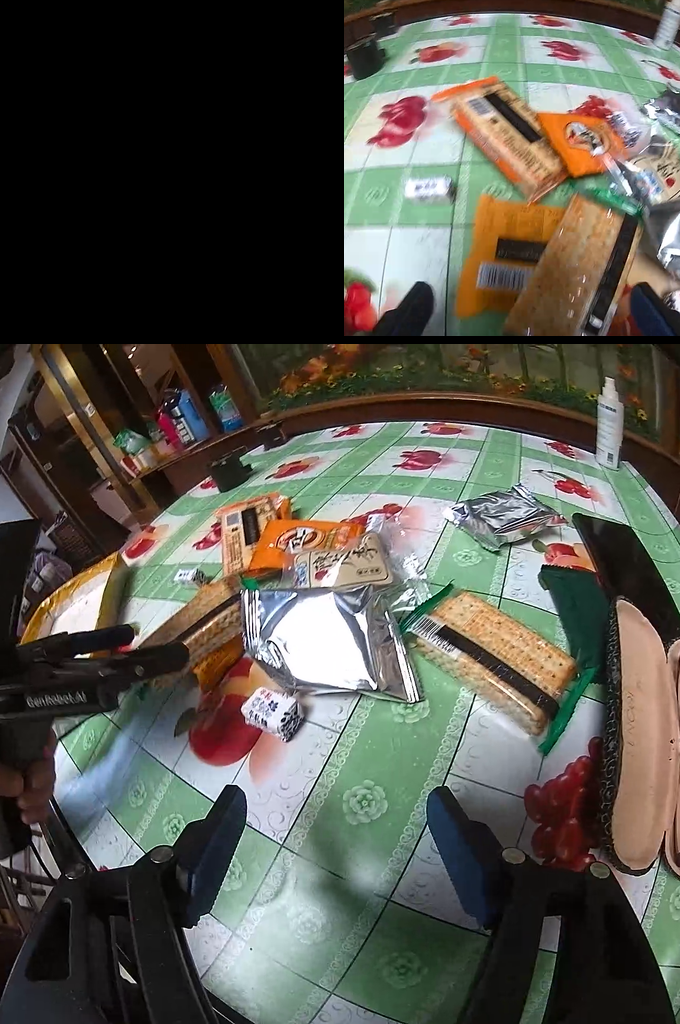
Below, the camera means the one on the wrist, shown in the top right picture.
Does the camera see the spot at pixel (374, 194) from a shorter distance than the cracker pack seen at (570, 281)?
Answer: No.
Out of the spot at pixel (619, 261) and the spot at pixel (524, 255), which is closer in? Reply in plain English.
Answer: Pretty sure it's the spot at pixel (619, 261).
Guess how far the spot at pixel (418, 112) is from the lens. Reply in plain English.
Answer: That's 257mm.
